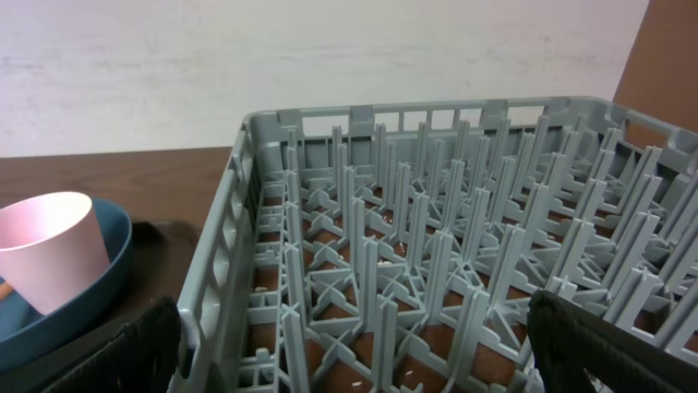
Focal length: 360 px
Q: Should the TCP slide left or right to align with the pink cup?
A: Left
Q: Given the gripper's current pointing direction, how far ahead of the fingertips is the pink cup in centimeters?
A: 13.8cm
